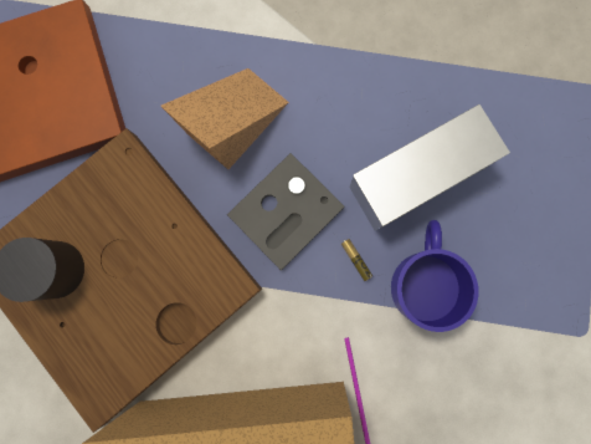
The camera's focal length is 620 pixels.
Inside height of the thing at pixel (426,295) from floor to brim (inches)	2.3 in
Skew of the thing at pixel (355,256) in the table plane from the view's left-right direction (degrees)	58 degrees
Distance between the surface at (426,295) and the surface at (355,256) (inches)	3.1 in
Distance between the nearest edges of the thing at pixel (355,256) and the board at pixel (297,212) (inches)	0.9 in
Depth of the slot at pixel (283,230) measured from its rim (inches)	0.4 in
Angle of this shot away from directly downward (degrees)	5 degrees
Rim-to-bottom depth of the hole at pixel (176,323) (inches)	0.5 in
